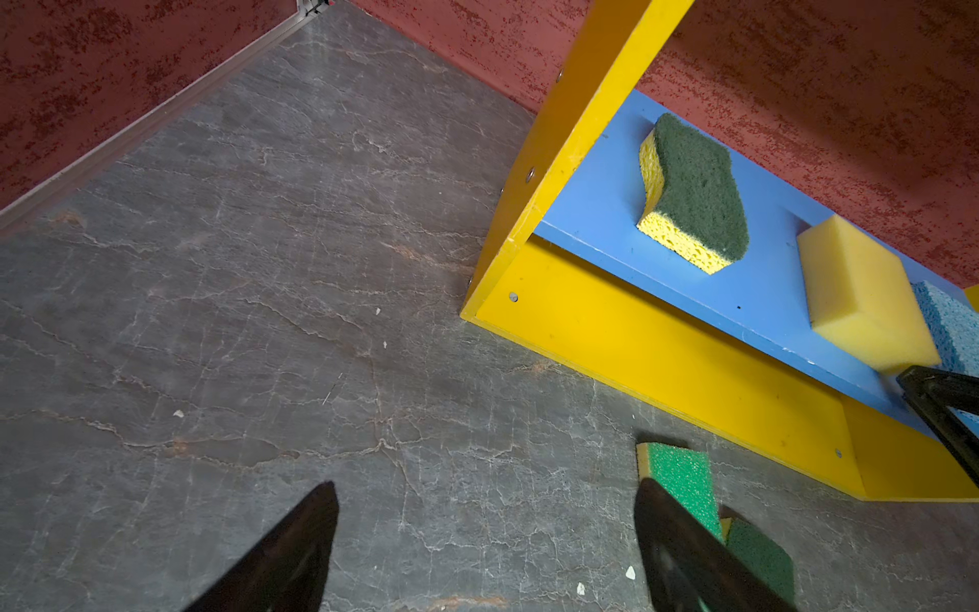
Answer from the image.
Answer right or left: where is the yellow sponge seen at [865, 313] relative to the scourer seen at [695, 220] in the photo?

right

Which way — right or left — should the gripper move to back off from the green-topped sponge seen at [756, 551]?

left

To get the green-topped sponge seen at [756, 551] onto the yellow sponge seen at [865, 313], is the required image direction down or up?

up

